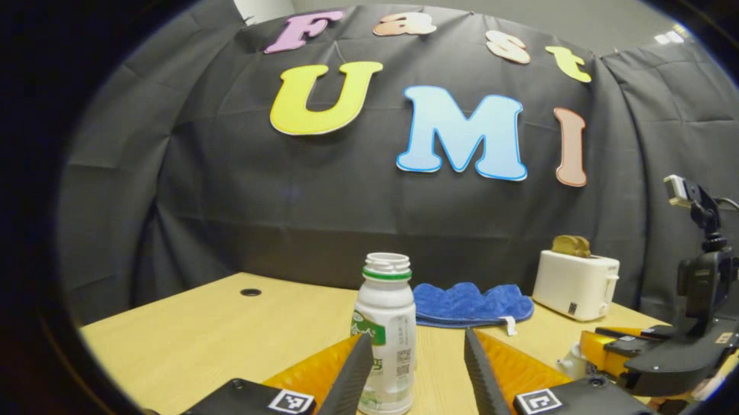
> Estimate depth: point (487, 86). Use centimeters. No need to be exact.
About 66 centimeters
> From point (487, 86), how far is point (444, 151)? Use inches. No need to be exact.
About 13 inches
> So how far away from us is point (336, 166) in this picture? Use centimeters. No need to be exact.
About 70 centimeters
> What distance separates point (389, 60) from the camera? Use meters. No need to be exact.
About 0.73 meters
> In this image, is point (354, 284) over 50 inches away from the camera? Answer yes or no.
No
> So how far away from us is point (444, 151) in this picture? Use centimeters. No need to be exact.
About 65 centimeters
